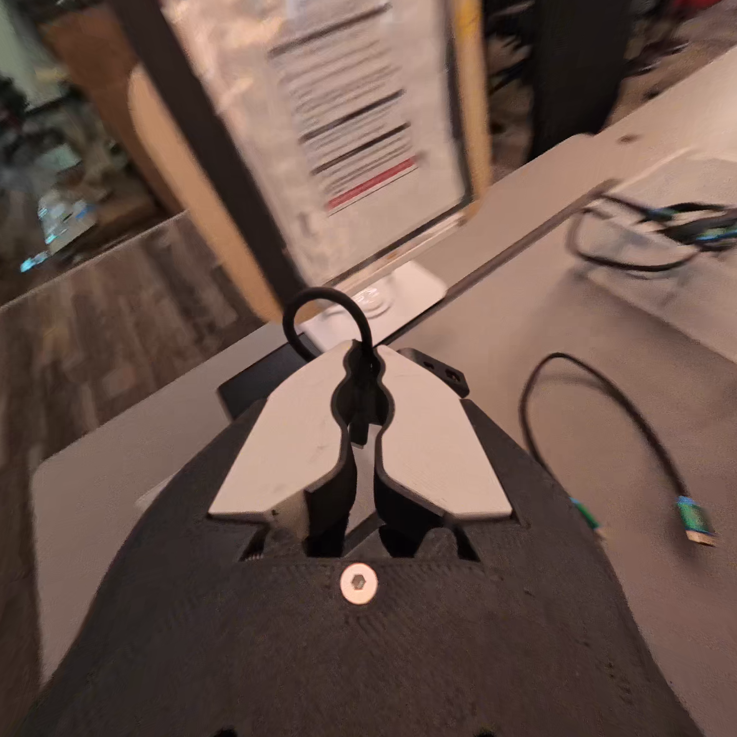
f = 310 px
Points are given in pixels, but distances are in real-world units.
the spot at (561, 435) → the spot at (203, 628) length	16.3 inches
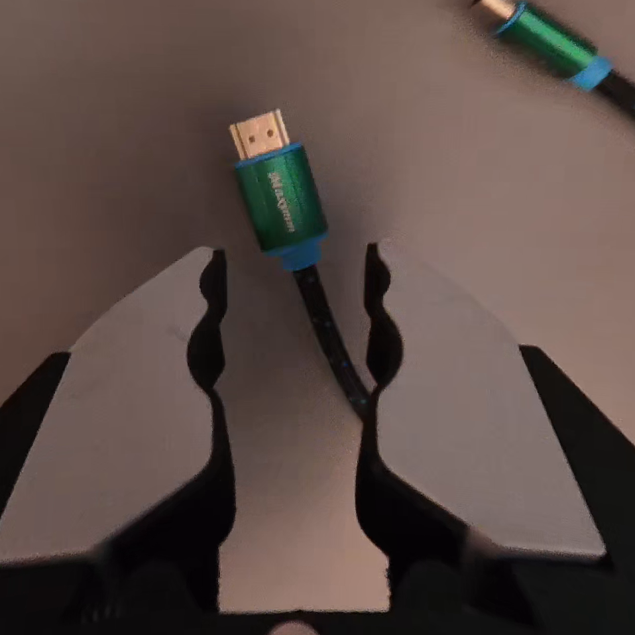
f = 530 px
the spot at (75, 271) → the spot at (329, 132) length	3.6 inches
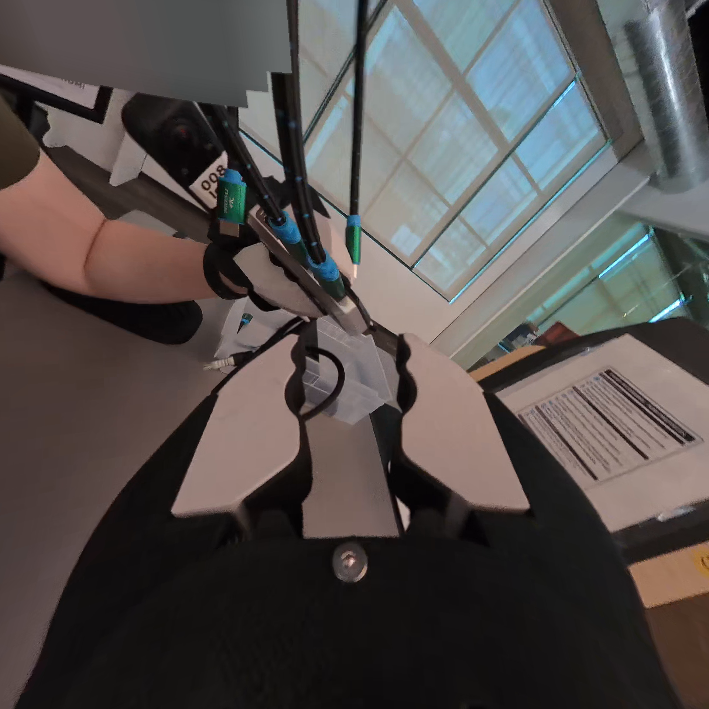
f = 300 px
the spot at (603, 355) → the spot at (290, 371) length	20.1 inches
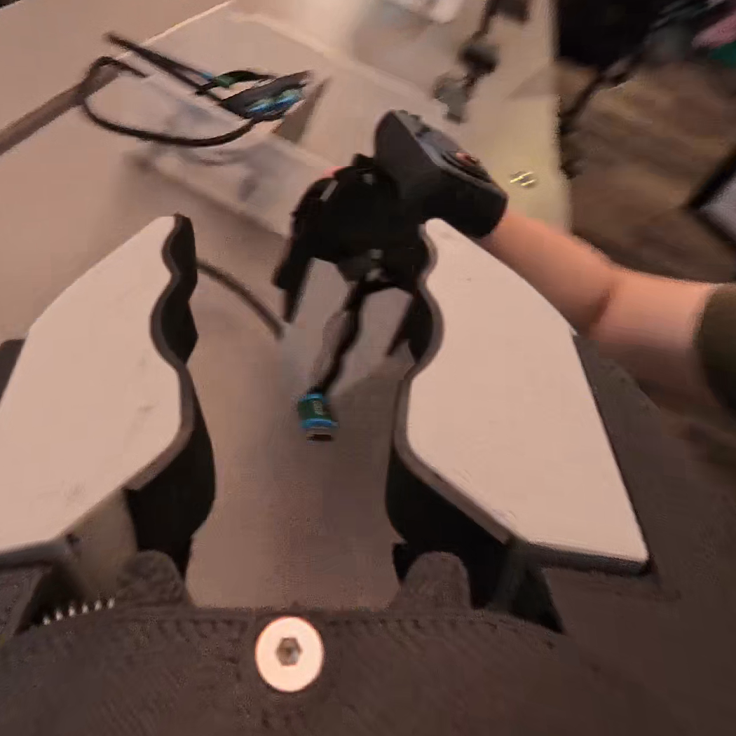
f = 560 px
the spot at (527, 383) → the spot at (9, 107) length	24.2 inches
